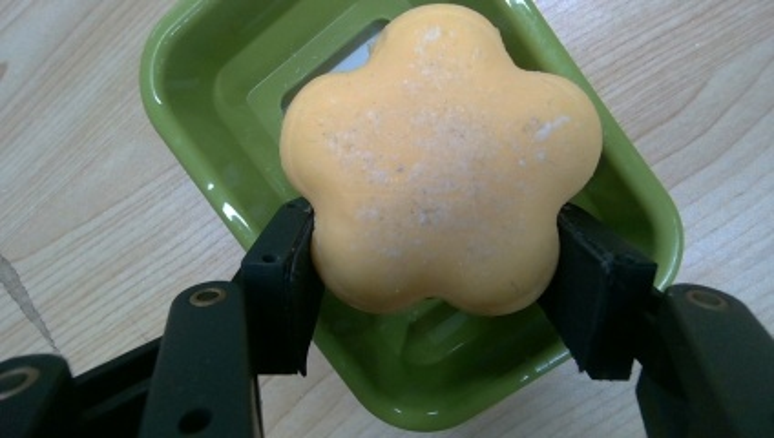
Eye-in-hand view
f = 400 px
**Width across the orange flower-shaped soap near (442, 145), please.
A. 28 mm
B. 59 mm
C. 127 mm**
B

